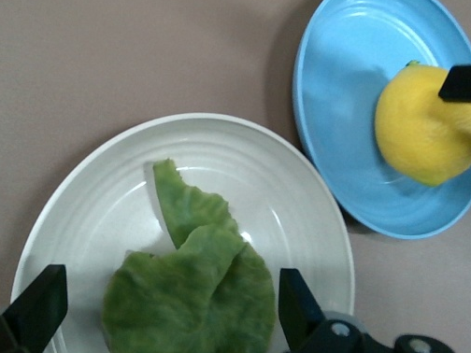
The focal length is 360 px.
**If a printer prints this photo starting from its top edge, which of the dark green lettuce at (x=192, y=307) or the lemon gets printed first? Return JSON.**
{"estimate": "the lemon"}

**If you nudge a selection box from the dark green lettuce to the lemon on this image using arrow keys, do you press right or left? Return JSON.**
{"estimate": "right"}

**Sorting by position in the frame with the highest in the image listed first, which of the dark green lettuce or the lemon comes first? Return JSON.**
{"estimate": "the lemon"}

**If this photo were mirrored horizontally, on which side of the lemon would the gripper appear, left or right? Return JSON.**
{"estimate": "right"}

